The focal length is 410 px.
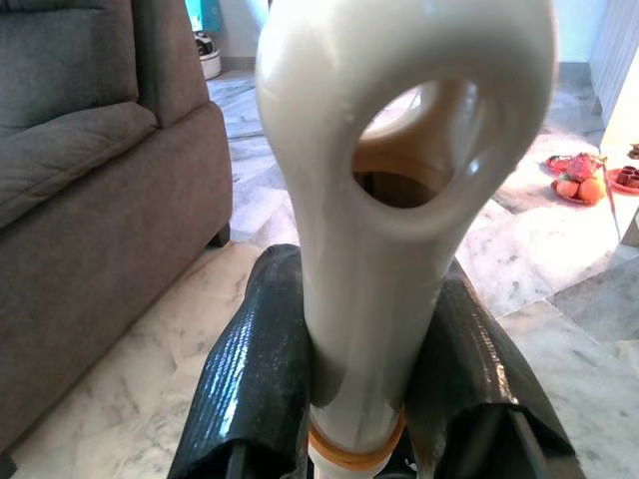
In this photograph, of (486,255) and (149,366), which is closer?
(149,366)

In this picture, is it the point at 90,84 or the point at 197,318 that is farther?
the point at 197,318

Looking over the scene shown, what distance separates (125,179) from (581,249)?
1205 mm

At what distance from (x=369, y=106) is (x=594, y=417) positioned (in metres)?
0.97

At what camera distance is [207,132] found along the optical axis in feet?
3.37

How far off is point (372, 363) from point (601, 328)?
1.10 m

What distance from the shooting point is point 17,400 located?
75.3 centimetres

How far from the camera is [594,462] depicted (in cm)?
72.6

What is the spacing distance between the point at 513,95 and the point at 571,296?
45.12 inches

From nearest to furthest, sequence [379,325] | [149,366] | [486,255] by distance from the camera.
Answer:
1. [379,325]
2. [149,366]
3. [486,255]

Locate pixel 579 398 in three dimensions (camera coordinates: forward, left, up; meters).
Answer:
(0.819, -0.518, -0.325)

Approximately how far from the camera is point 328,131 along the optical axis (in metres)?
0.07

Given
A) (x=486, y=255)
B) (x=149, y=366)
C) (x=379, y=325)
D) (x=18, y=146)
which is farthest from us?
(x=486, y=255)

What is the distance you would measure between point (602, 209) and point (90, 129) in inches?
57.24

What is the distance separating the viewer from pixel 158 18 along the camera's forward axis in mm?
873

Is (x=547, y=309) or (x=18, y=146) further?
(x=547, y=309)

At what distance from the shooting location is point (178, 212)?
3.245 feet

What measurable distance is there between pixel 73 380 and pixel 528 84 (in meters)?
1.01

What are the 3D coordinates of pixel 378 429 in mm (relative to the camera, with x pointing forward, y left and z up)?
(84, -12, -40)

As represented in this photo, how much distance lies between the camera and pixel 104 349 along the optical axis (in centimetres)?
90.9

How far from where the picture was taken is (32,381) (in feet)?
2.52

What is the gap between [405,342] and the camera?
6.5 cm

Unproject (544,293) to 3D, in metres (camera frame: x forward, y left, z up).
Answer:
(1.042, -0.568, -0.144)
